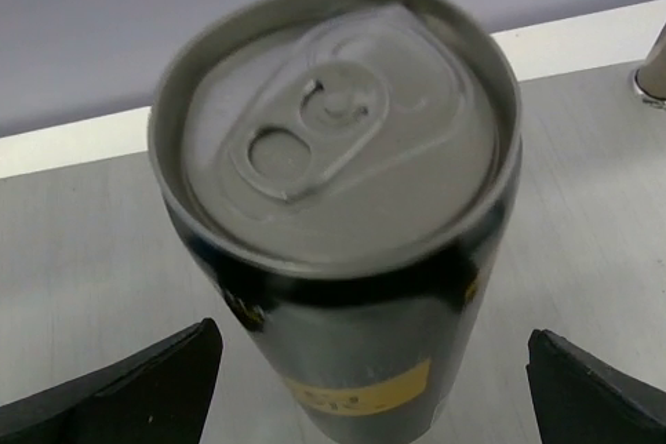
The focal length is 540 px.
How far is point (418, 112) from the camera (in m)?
0.078
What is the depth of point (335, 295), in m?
0.072
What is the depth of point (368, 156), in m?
0.075
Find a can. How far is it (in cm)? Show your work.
Position in the image: (335, 139)
Endpoints: (223, 297), (516, 87)
Span in pixels = √((516 − 223)² + (297 − 87)²) = 360 px
True span ≈ 5.3 cm
Distance = focal length × true span ÷ span in pixels = 540 × 5.3 ÷ 360 = 8.0 cm
